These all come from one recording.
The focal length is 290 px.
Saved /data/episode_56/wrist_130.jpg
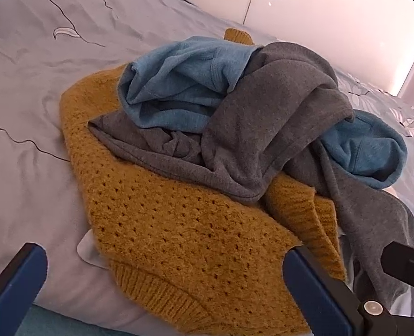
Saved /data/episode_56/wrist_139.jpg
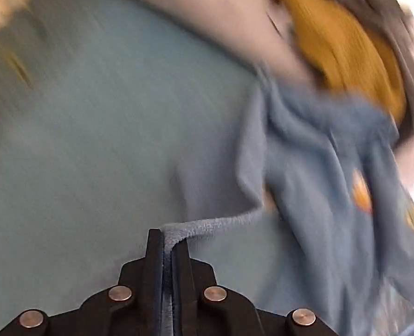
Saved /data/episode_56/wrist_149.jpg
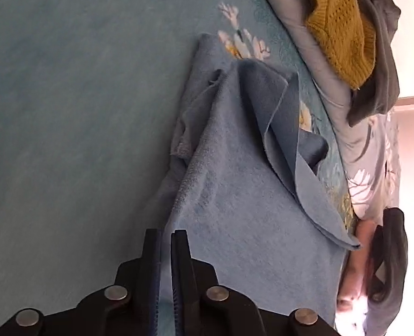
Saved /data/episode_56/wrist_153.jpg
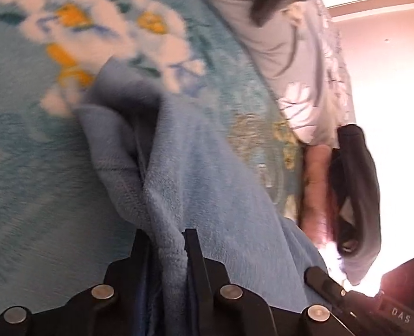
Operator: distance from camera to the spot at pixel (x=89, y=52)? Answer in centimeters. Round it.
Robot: Looking through the camera, the spot at pixel (x=89, y=52) is about 15 cm away.
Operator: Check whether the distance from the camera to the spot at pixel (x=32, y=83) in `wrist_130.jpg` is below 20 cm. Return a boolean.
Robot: False
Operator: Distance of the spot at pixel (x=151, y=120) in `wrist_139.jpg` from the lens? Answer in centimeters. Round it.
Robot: Along the camera's viewing axis, the spot at pixel (x=151, y=120) in `wrist_139.jpg` is 24 cm out.
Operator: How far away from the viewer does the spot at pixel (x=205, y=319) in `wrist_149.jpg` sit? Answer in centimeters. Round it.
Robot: The camera sees the spot at pixel (x=205, y=319) in `wrist_149.jpg` at a depth of 8 cm.
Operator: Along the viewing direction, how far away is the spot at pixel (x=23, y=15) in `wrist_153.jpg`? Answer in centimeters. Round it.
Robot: The spot at pixel (x=23, y=15) in `wrist_153.jpg` has a depth from the camera of 11 cm.
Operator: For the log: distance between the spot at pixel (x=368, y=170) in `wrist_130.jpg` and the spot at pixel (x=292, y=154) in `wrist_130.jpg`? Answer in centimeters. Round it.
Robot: distance from the spot at pixel (x=368, y=170) in `wrist_130.jpg` to the spot at pixel (x=292, y=154) in `wrist_130.jpg` is roughly 10 cm
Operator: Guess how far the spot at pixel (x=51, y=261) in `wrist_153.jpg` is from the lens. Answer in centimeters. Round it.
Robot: Along the camera's viewing axis, the spot at pixel (x=51, y=261) in `wrist_153.jpg` is 12 cm out.
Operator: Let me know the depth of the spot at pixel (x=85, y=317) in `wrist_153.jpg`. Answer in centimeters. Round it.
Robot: The distance from the camera to the spot at pixel (x=85, y=317) in `wrist_153.jpg` is 6 cm.
